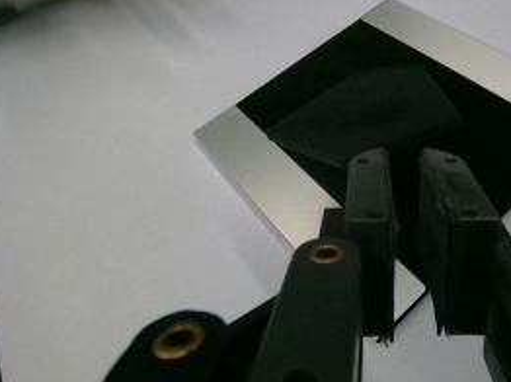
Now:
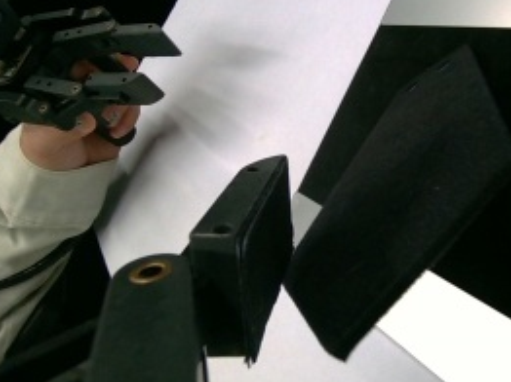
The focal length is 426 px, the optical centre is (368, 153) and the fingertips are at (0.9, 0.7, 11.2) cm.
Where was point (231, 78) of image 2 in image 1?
out of view
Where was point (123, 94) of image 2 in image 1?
out of view
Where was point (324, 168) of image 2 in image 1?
[267, 98]
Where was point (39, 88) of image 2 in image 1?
out of view
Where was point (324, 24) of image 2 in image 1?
out of view
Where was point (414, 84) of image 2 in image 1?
[374, 71]
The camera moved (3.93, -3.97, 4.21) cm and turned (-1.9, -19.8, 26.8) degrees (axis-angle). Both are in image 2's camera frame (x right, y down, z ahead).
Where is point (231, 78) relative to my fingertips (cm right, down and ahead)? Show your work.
Same point in image 1: out of view, so can't triangulate
Depth by eye ≈ 34.2 cm
Right of the camera = (x - centre x) · depth / focal length = (231 - 368) · 34.2 / 426 = -11.0 cm
Down from the camera = (y - centre y) · depth / focal length = (78 - 153) · 34.2 / 426 = -6.0 cm
Offset = (right, down, depth) - fingertips = (-11.0, -6.0, 34.2) - (0.9, 0.7, 11.2) = (-11.9, -6.7, 23.0) cm
If I closed now, would that point be between the fingertips? no
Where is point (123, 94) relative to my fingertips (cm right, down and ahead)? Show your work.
Same point in image 1: out of view, so can't triangulate
Depth by eye ≈ 26.0 cm
Right of the camera = (x - centre x) · depth / focal length = (123 - 368) · 26.0 / 426 = -15.0 cm
Down from the camera = (y - centre y) · depth / focal length = (94 - 153) · 26.0 / 426 = -3.6 cm
Offset = (right, down, depth) - fingertips = (-15.0, -3.6, 26.0) - (0.9, 0.7, 11.2) = (-15.9, -4.3, 14.8) cm
If I closed now, would that point be between the fingertips? no
